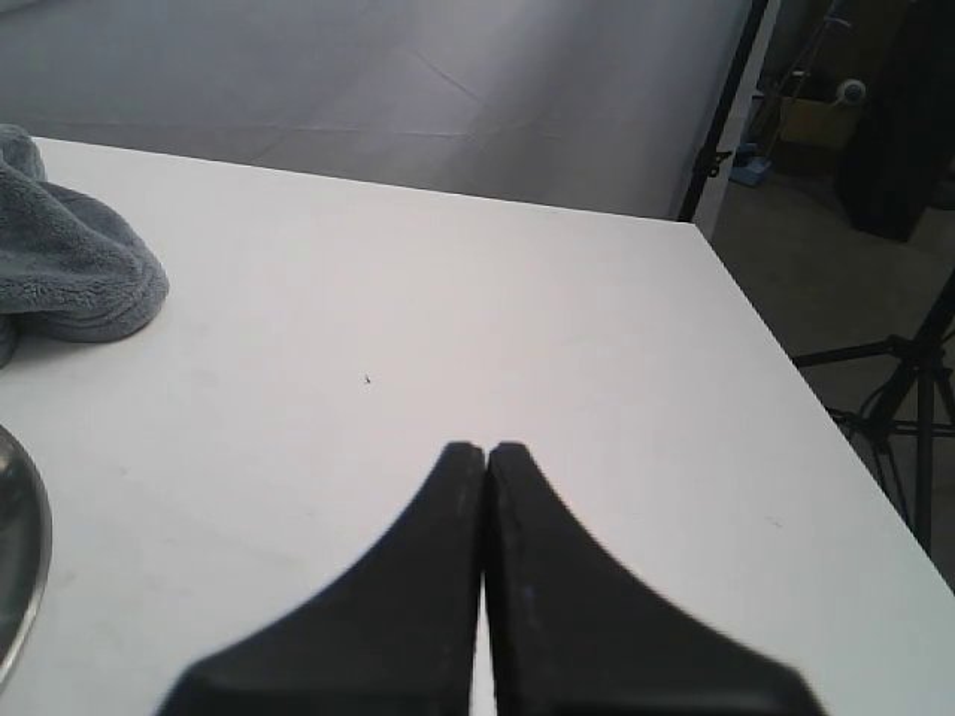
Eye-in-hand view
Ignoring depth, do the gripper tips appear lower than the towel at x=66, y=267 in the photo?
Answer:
yes
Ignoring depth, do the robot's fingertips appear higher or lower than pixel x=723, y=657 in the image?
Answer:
higher
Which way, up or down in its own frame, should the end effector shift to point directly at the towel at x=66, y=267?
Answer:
down
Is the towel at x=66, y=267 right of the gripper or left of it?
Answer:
left
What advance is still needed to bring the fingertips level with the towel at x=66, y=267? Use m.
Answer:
about 0.29 m
